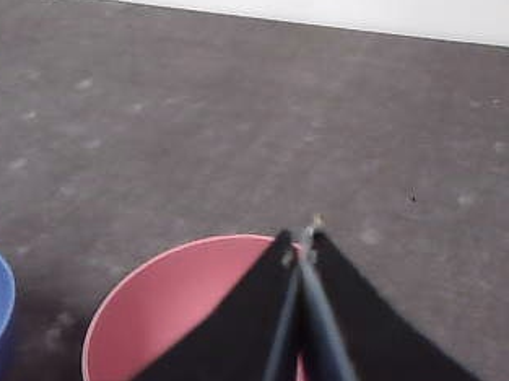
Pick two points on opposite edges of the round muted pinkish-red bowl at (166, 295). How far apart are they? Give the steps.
True size ≈ 11.6 cm
Opposite edges: (82, 366), (241, 234)
Size in the image = √((241 - 82)² + (366 - 234)²) = 207 px
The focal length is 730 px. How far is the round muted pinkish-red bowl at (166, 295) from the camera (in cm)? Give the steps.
Distance from the camera = focal length · true size / size in the image = 730 · 11.6 / 207 = 40.9 cm
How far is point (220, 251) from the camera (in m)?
0.443
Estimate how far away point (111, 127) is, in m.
0.682
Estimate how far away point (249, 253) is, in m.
0.443
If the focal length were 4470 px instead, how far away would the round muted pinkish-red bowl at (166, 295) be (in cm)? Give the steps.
Distance from the camera = focal length · true size / size in the image = 4470 · 11.6 / 207 = 250.5 cm
